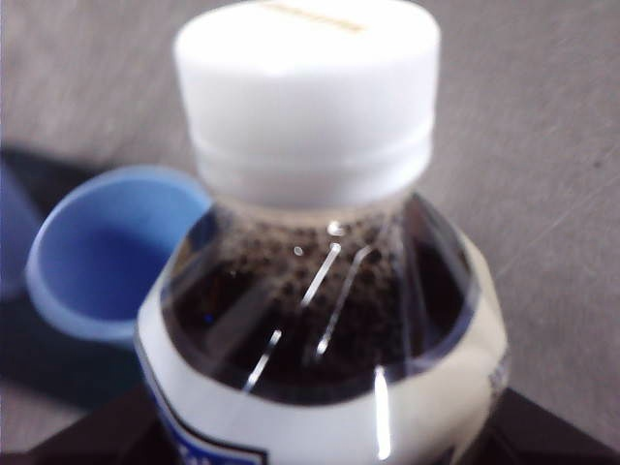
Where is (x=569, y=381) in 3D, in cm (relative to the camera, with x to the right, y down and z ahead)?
(16.1, 9.6, 28.1)

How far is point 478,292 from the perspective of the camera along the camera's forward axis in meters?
0.203

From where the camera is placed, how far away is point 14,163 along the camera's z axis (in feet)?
1.111

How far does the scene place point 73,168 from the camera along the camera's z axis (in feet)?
1.102

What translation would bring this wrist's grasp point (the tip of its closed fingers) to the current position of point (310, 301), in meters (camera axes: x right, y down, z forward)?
(-0.002, -0.017, -0.048)

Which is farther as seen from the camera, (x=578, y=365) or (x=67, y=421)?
(x=578, y=365)

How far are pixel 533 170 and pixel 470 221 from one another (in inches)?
2.96

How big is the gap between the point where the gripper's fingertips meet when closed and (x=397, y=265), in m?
0.035

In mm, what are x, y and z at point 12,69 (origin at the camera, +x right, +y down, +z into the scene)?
(-273, -145, 389)

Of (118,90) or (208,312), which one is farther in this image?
(118,90)

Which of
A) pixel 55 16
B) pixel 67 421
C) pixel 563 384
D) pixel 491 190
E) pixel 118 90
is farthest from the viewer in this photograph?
pixel 55 16

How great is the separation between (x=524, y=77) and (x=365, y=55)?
1.202ft

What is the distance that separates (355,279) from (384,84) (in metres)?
0.166

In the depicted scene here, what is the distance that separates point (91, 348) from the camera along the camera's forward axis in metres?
0.276

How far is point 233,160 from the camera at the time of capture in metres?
0.090

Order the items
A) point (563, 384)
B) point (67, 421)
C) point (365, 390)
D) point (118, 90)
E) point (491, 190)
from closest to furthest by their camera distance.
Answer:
point (365, 390) < point (67, 421) < point (563, 384) < point (491, 190) < point (118, 90)

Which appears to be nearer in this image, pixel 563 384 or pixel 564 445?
pixel 564 445

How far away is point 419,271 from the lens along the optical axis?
0.149m

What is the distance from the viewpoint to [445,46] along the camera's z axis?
0.425 meters

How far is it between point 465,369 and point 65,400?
257 millimetres

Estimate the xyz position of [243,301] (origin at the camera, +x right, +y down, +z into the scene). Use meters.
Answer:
(-0.013, 0.012, 0.076)

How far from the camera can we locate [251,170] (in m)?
0.090

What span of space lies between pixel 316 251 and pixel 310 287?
0.034 feet

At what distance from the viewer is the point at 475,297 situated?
0.199 metres

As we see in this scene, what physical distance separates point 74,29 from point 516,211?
1.412 feet

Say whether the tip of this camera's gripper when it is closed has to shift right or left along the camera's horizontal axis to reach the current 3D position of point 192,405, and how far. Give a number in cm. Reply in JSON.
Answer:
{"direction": "left", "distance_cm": 2.4}

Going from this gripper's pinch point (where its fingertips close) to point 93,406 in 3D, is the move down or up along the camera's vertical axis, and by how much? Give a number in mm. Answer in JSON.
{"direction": "down", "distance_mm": 74}
